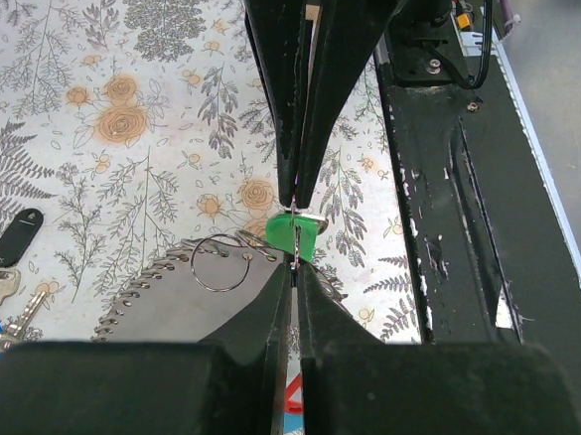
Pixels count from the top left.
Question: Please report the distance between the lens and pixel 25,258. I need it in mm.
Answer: approximately 288 millimetres

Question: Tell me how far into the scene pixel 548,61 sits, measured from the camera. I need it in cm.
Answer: approximately 37.3 centimetres

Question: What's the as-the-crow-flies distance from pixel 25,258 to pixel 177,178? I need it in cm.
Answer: approximately 12.5 centimetres

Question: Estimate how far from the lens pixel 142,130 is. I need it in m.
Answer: approximately 0.339 metres

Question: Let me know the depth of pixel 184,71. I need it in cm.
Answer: approximately 36.9 centimetres

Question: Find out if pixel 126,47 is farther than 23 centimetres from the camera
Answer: yes

